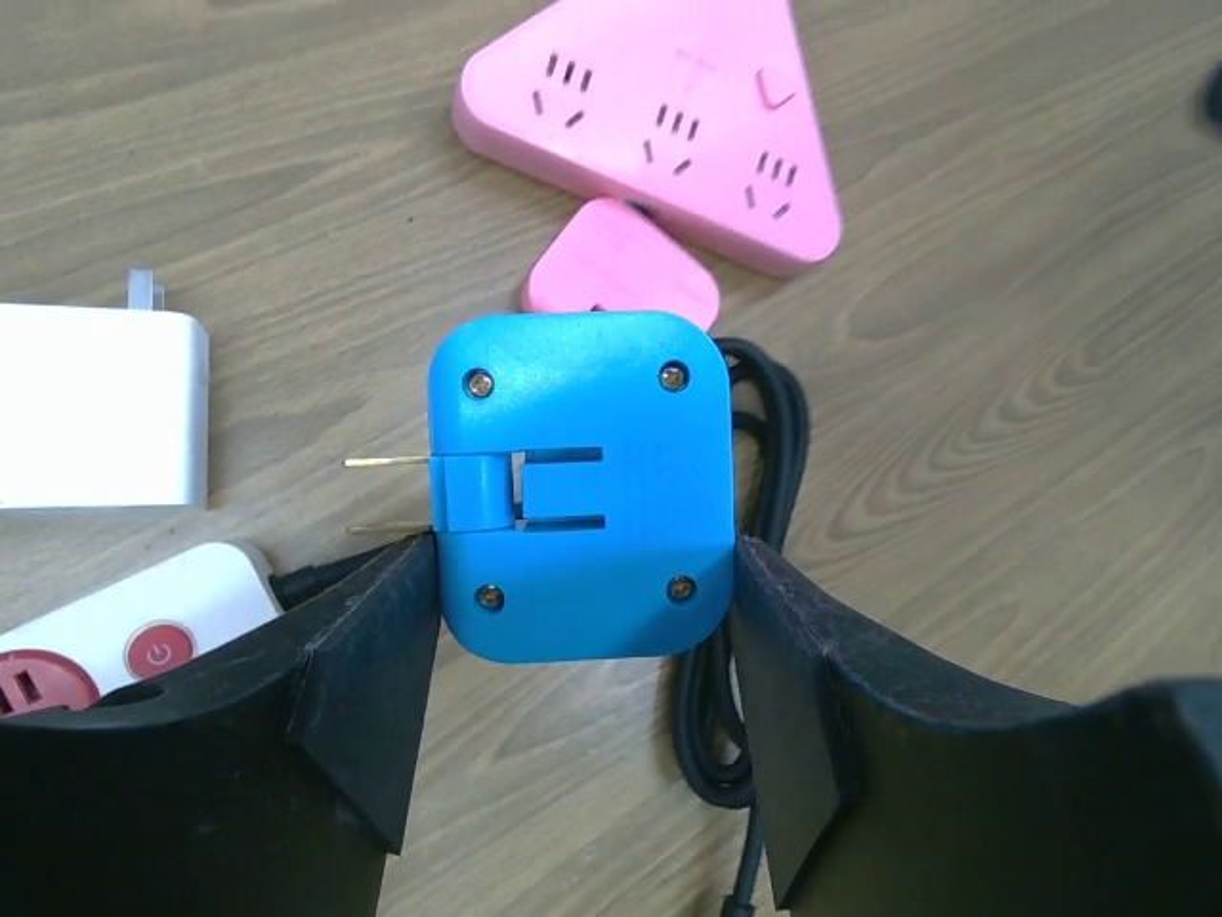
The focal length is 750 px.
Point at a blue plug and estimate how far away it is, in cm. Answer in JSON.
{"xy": [583, 459], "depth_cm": 13.6}
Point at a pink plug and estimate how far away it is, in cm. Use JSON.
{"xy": [608, 262], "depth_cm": 27.1}
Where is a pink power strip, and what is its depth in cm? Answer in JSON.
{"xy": [673, 106], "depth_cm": 26.5}
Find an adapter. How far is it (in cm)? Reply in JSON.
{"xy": [104, 386], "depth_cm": 20.3}
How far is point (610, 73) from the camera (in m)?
0.26
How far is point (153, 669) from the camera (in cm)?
20.0
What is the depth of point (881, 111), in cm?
34.1
